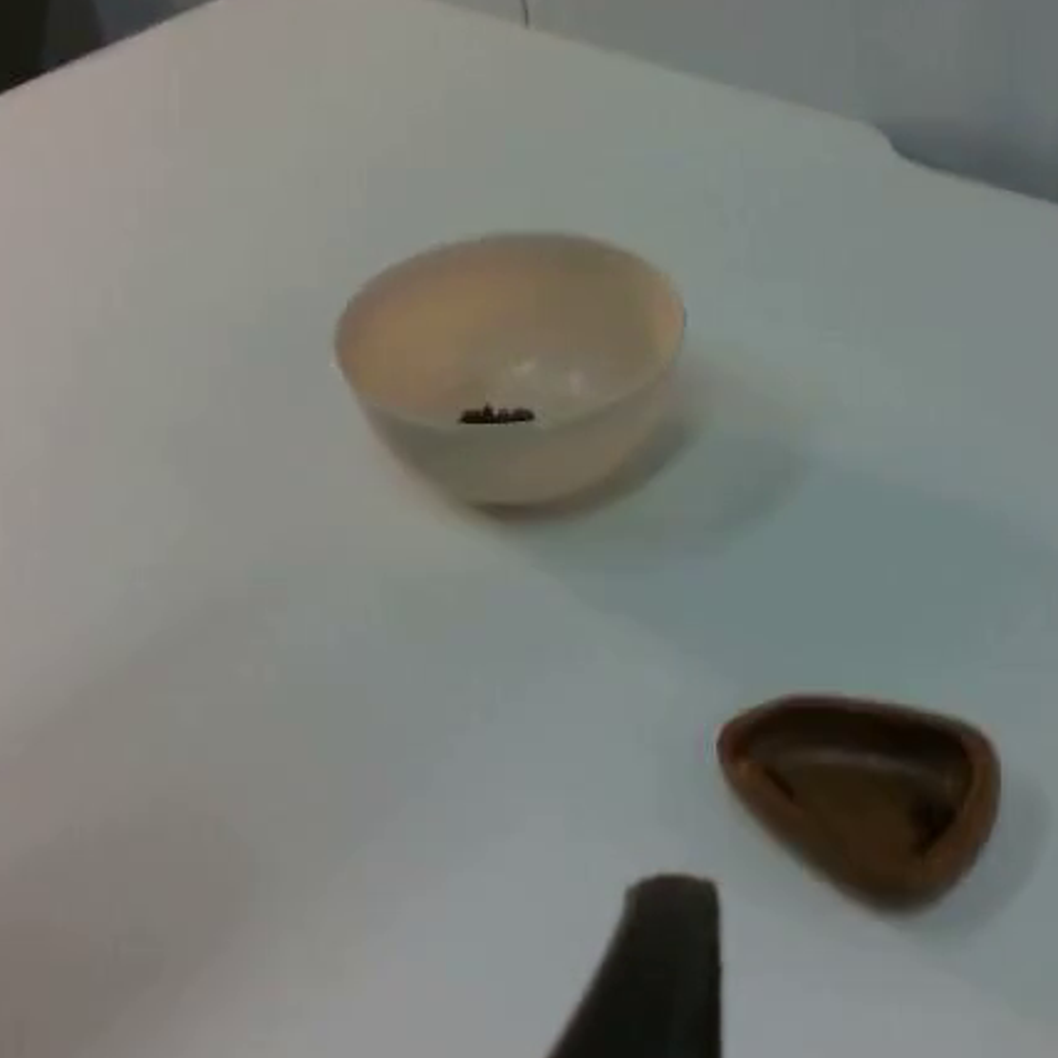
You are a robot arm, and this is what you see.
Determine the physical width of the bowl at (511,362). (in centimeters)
Somewhere near 13.6 cm.
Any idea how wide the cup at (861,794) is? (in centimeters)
About 9.1 cm across.
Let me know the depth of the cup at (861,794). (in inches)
20.1 in.
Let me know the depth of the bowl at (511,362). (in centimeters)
It's about 68.4 cm away.
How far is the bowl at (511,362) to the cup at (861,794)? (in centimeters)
Estimated: 27.9 cm.
